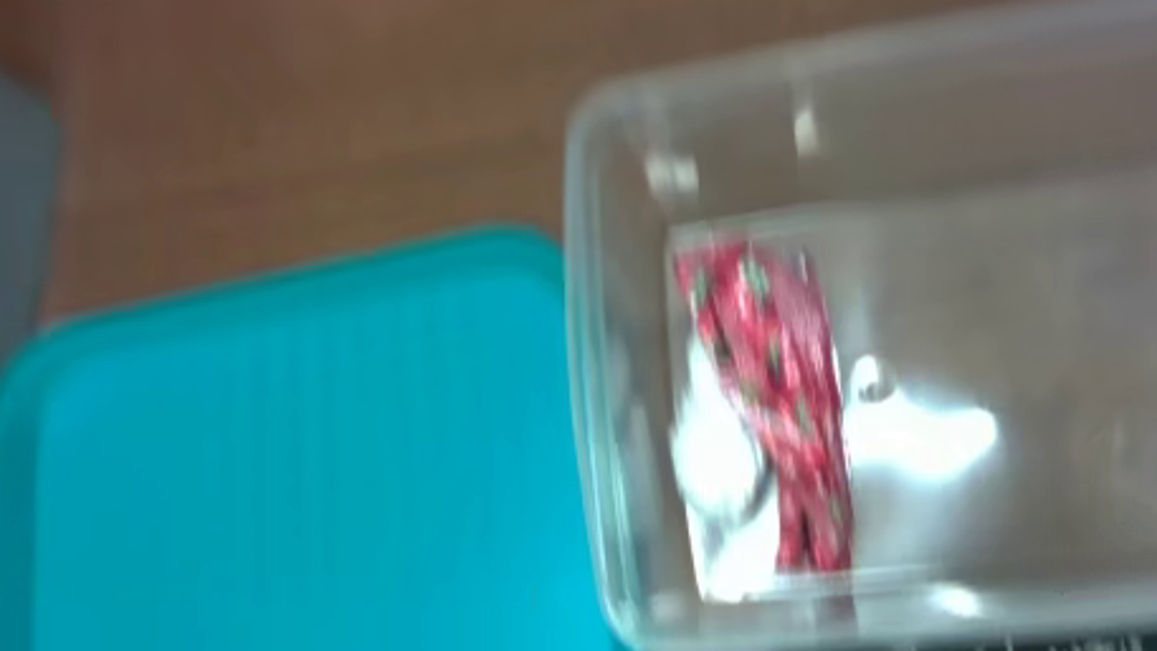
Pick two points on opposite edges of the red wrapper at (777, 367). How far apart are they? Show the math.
Real span ≈ 13.2 cm
Edges: (733, 241), (848, 566)
Span in pixels = √((848 - 733)² + (566 - 241)²) = 345 px
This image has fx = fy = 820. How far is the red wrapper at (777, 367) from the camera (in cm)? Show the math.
Depth = focal length · real span / span in pixels = 820 · 13.2 / 345 = 31.4 cm
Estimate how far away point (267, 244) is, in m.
0.400
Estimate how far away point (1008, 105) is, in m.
0.291
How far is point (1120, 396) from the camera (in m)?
0.321
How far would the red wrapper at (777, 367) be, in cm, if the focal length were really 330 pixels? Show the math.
Depth = focal length · real span / span in pixels = 330 · 13.2 / 345 = 12.6 cm
